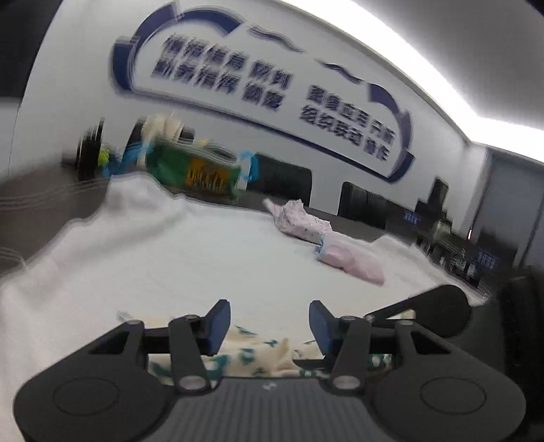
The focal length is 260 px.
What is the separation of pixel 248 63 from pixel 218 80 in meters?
0.366

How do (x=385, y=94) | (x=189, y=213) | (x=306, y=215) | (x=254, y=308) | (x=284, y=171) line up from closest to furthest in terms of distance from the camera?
(x=254, y=308), (x=189, y=213), (x=306, y=215), (x=284, y=171), (x=385, y=94)

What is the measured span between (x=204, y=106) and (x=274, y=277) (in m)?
2.558

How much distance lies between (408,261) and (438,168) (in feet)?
12.689

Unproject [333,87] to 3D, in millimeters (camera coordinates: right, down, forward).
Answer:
(720, -1597, 2752)

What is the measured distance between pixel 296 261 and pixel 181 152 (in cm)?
49.0

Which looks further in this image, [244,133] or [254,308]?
[244,133]

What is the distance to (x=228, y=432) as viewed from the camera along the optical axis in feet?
0.124

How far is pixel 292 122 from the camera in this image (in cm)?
279.1

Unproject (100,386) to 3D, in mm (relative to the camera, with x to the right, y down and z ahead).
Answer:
(-42, 40, 44)

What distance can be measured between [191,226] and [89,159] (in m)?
0.460

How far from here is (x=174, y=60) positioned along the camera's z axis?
86.84 inches

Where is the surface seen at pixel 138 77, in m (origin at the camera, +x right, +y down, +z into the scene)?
(-1.361, -1.521, 2.157)

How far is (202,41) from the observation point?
220.9 cm

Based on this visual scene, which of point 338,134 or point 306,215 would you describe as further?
point 338,134

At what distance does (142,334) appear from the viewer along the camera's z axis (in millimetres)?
80

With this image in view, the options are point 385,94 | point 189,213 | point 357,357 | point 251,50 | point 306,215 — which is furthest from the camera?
point 385,94

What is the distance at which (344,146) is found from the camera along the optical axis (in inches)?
120.11

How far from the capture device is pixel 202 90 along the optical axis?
2414mm

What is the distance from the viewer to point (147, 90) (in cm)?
223.8

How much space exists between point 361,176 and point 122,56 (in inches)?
126.49

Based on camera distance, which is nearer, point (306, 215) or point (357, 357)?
point (357, 357)

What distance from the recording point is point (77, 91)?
1953 millimetres
